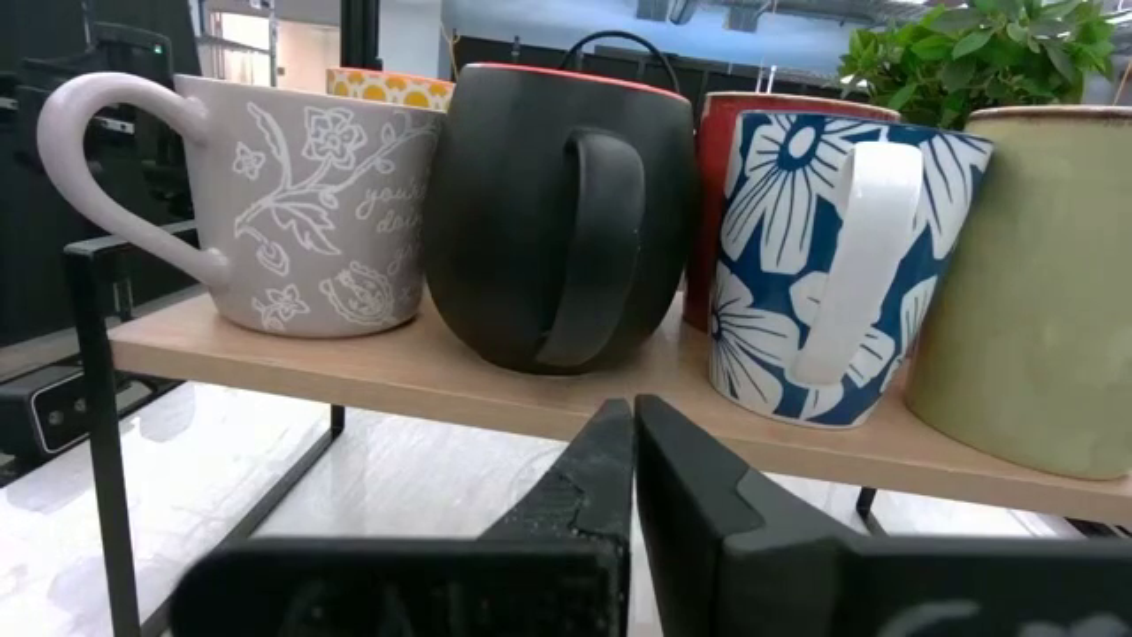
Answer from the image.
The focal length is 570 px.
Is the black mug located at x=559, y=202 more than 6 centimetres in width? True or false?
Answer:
True.
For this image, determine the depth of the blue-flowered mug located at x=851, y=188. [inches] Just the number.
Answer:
6.0
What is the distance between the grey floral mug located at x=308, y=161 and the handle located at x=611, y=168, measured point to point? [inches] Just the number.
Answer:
4.1
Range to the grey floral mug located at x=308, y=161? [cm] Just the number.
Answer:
18.7
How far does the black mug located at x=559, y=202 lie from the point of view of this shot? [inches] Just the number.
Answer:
6.8
